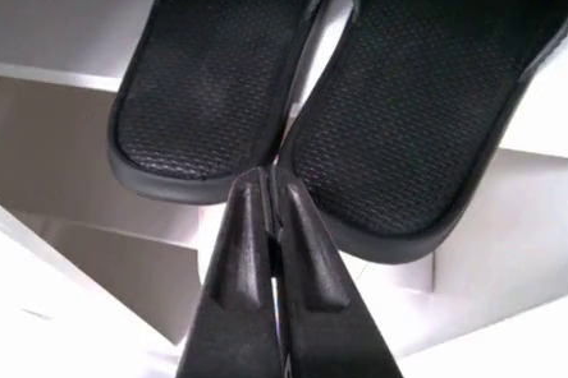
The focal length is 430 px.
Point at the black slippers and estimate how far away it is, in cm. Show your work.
Pixel: (213, 91)
Edge pixels: (136, 52), (288, 103)
Size in pixels = √((288 − 136)² + (103 − 52)²) = 160 px
Actual size ≈ 8.3 cm
Distance from the camera = focal length × actual size ÷ size in pixels = 430 × 8.3 ÷ 160 = 22.3 cm
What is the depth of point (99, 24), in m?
0.240
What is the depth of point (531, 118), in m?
0.198
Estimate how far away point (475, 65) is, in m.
0.193
